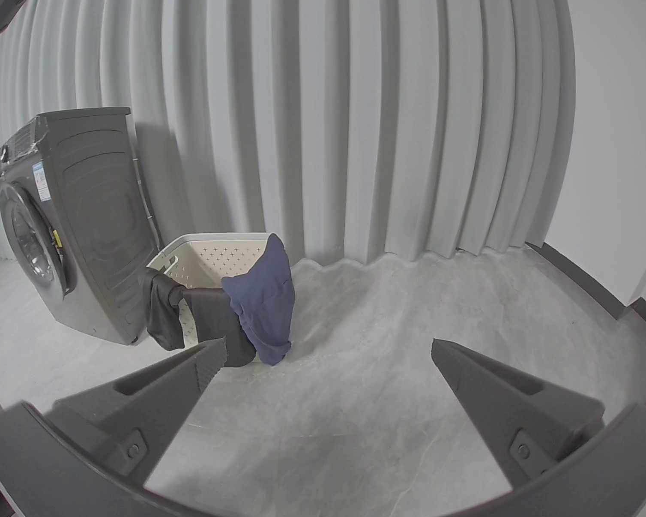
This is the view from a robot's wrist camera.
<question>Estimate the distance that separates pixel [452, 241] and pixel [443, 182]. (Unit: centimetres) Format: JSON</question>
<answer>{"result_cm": 31.5}</answer>
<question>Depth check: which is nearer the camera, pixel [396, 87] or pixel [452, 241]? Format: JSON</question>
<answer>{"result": "pixel [396, 87]"}</answer>
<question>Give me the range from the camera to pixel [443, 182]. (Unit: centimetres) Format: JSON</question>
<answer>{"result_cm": 96.1}</answer>
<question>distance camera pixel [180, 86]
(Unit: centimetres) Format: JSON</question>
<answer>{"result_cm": 63.4}</answer>
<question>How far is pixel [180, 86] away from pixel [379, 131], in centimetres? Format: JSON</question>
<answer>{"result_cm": 83.2}</answer>
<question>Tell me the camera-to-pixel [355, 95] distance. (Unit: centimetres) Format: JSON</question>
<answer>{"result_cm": 74.9}</answer>
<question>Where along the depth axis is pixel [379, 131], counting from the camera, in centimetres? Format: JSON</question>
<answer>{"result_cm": 77.7}</answer>
